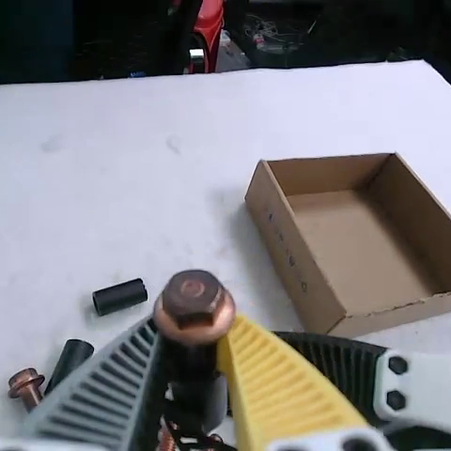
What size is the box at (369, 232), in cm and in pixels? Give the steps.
Actual size ≈ 17.5 cm
Opposite edges: (335, 157), (409, 321)
Size in pixels = √((409 - 335)² + (321 - 157)²) = 180 px
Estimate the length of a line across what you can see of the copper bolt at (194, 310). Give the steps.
Actual size ≈ 2.0 cm
Opposite edges: (175, 340), (216, 278)
Size in pixels = √((216 - 175)² + (340 - 278)²) = 74 px
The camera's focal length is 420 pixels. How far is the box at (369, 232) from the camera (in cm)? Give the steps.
Depth = focal length × actual size / size in pixels = 420 × 17.5 / 180 = 40.8 cm
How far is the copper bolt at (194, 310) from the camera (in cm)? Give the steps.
Depth = focal length × actual size / size in pixels = 420 × 2.0 / 74 = 11.4 cm
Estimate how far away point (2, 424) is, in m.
0.271
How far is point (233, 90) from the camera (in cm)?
58.5
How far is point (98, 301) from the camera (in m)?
0.316
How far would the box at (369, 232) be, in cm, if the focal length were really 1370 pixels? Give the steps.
Depth = focal length × actual size / size in pixels = 1370 × 17.5 / 180 = 133.2 cm
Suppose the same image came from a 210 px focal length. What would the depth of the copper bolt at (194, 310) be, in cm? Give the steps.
Depth = focal length × actual size / size in pixels = 210 × 2.0 / 74 = 5.7 cm
